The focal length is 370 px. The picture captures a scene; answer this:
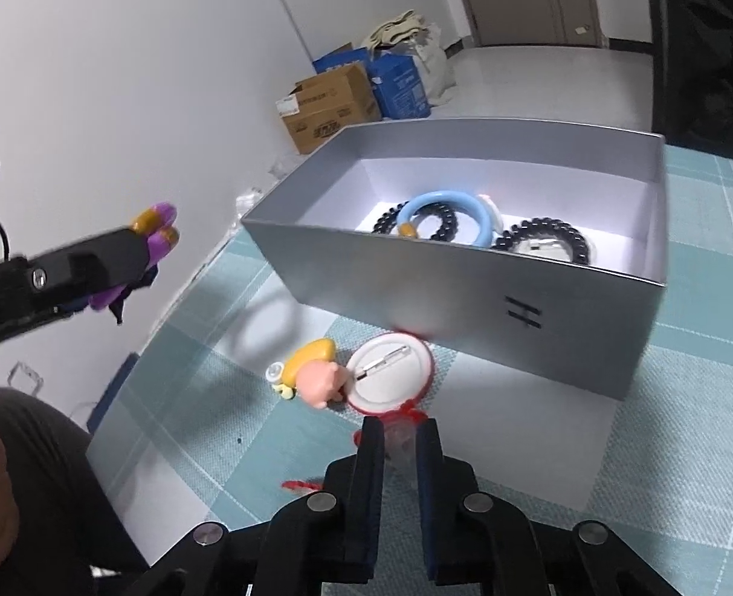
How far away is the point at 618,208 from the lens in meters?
0.150

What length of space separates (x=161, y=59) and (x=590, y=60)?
1933 millimetres

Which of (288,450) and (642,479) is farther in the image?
(288,450)

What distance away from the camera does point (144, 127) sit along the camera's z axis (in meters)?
0.809

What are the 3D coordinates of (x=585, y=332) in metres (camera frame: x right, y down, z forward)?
(0.066, 0.009, 0.099)

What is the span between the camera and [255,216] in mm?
184

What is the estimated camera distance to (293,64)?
112.2 cm

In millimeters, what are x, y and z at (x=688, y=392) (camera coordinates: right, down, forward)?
(122, 33, 99)

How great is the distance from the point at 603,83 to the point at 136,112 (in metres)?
1.730

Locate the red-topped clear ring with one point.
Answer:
[401,434]

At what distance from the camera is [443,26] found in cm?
181.1

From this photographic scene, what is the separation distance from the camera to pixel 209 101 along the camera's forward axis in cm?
93.3

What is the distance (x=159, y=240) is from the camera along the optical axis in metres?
0.115

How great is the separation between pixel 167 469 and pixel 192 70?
1.102m

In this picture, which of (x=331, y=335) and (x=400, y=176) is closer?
(x=331, y=335)

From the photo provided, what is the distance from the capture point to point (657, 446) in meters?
0.094

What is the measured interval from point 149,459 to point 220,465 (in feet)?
0.205

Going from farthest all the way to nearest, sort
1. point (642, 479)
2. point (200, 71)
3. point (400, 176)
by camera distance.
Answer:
1. point (200, 71)
2. point (400, 176)
3. point (642, 479)

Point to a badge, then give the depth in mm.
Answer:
[389,375], 158 mm
